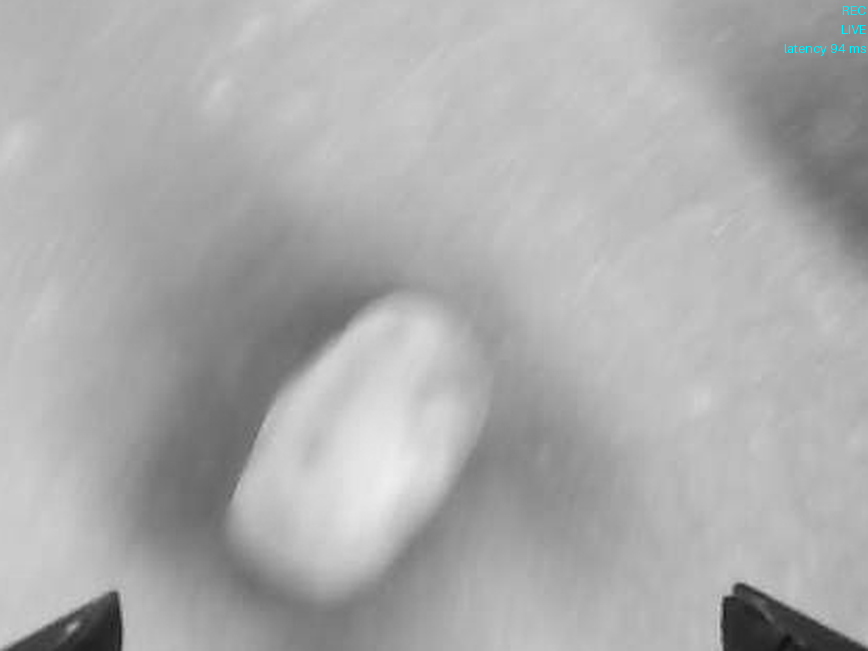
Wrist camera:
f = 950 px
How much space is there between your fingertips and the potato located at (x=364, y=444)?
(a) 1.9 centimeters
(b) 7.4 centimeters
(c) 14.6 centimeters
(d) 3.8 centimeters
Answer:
c
